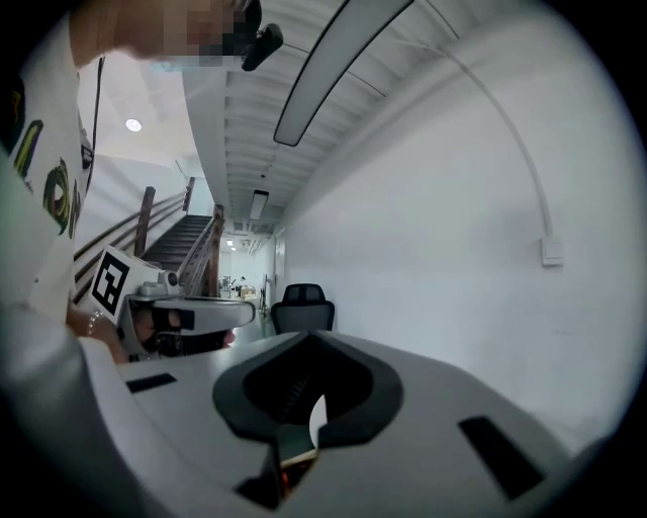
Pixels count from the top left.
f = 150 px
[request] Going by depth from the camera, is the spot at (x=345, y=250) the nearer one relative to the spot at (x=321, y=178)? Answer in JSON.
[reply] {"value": true}
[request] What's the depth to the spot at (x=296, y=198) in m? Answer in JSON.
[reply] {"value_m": 2.43}
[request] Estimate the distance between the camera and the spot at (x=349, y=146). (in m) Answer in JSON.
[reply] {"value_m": 1.20}
